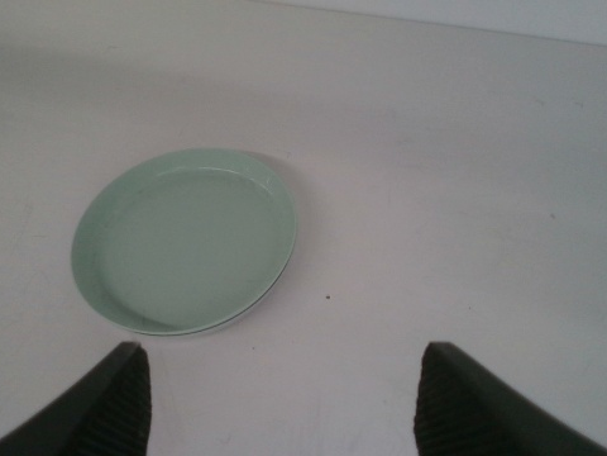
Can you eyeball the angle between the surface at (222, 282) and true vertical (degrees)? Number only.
88

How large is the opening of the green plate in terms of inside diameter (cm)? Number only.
17.7

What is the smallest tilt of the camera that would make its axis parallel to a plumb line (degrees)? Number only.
36

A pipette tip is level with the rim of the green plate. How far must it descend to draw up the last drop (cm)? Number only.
1.6

